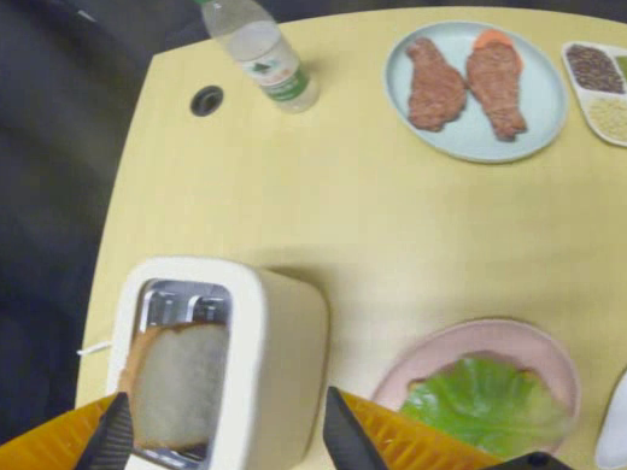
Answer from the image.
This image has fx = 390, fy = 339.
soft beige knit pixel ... Not in the image
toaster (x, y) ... (x=242, y=379)
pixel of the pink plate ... (x=494, y=339)
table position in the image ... (x=416, y=223)
